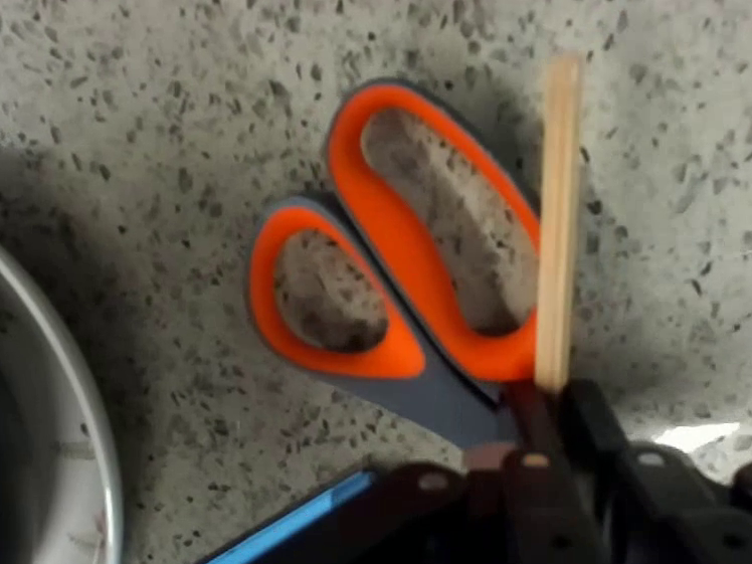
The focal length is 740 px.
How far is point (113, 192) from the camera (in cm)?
19.3
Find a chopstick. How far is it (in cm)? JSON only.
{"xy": [558, 222], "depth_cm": 15.0}
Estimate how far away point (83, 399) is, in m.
0.17
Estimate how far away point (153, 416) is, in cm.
20.6
